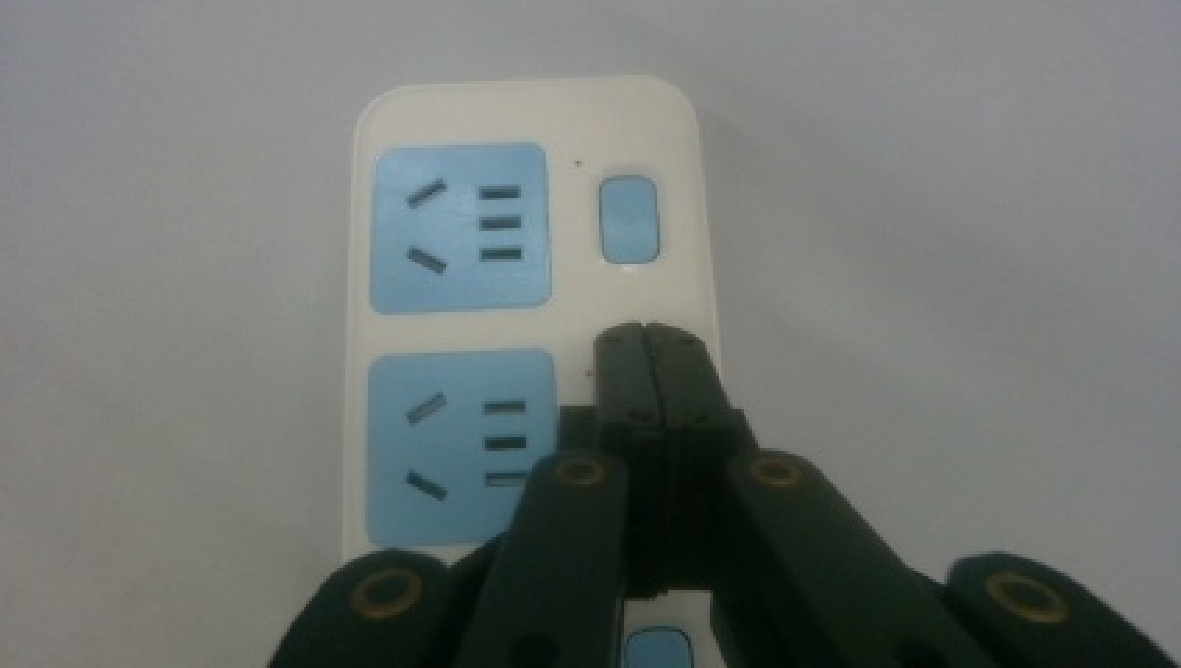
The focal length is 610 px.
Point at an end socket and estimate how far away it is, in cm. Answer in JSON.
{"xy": [460, 224], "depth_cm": 11.8}
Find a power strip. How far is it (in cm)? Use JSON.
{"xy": [460, 118], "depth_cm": 12.4}
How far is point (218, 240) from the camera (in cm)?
14.9
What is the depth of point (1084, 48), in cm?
16.1
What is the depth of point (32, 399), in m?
0.140
